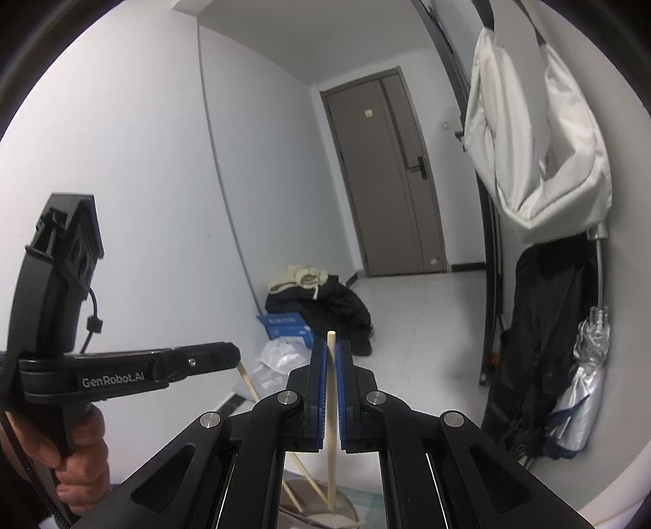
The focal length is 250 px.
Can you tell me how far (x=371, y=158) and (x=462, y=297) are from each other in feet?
4.839

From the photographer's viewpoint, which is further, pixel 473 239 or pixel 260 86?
pixel 473 239

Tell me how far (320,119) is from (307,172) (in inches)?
29.55

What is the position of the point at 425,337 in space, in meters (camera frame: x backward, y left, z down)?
(-1.371, -0.546, 0.326)

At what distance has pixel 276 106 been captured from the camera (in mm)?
1557

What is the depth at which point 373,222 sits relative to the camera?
2392 millimetres

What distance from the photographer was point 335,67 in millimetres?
1779

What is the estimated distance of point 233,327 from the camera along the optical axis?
1196 mm

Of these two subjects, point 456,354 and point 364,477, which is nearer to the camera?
point 364,477

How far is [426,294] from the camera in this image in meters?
1.897

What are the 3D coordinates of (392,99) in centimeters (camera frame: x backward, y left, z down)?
(-179.3, -54.7, -165.9)

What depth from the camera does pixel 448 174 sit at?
1.872 m

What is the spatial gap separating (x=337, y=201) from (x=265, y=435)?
243.9 centimetres

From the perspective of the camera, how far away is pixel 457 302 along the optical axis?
1649mm

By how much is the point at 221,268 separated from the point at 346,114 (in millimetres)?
1916

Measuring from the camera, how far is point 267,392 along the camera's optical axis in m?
1.045

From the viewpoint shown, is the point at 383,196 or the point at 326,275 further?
the point at 383,196
